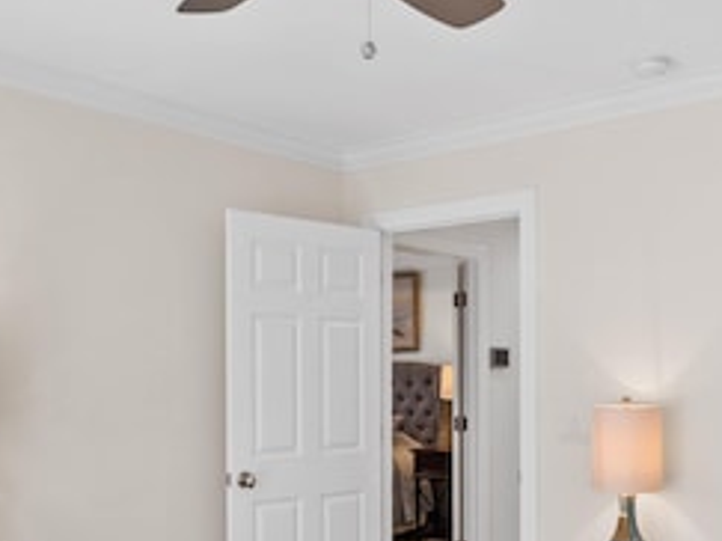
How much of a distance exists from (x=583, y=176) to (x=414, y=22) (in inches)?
46.8

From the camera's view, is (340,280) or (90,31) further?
(340,280)

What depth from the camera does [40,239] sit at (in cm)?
371

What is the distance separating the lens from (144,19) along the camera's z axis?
3210mm

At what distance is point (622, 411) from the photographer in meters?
3.49

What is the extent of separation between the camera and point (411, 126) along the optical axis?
4391 millimetres

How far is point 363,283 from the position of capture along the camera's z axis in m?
4.62

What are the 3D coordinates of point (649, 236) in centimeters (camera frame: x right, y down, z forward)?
(115, -13, 376)

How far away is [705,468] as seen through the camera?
138 inches

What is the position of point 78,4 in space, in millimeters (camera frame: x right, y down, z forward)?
(-851, -798, 3106)

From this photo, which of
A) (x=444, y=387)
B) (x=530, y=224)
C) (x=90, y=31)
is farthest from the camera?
(x=444, y=387)

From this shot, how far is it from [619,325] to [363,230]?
139cm

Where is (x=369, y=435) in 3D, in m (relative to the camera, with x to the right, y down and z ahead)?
(0.05, 0.80, 4.59)

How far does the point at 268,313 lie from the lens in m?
4.25

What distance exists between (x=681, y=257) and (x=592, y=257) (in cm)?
39

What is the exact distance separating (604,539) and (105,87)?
2669 millimetres

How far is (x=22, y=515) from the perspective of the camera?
355cm

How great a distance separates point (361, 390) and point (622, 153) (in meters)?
1.64

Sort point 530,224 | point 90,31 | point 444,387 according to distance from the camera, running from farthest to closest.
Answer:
1. point 444,387
2. point 530,224
3. point 90,31

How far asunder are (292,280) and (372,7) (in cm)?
160

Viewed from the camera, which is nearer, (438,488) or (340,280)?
(340,280)

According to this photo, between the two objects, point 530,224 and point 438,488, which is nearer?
point 530,224

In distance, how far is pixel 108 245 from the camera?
391 centimetres
